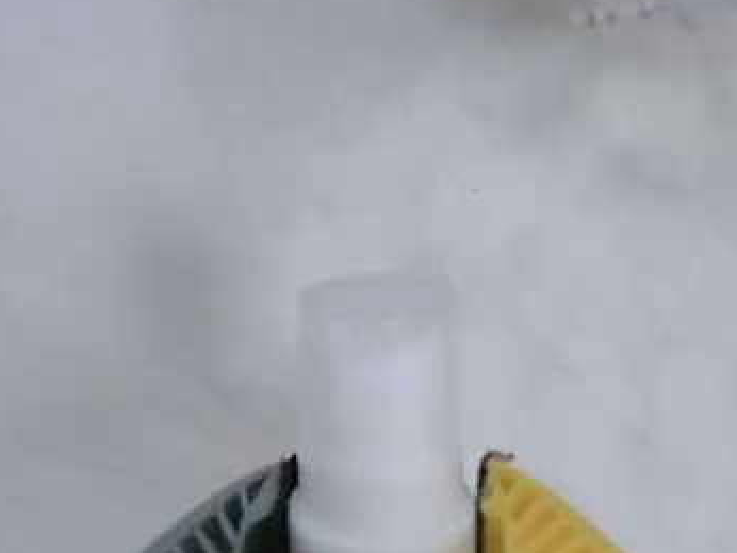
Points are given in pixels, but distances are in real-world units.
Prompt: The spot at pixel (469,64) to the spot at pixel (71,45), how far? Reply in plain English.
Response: The distance separating the spot at pixel (469,64) and the spot at pixel (71,45) is roughly 9 cm.

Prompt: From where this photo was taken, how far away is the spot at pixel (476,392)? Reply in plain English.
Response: The camera's distance to the spot at pixel (476,392) comes out to 19 cm.

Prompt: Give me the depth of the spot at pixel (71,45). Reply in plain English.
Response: Measured from the camera, the spot at pixel (71,45) is 22 cm away.

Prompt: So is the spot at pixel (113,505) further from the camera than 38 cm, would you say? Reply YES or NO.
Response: NO

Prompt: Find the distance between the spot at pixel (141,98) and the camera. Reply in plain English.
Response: The z-distance from the camera to the spot at pixel (141,98) is 21 cm.

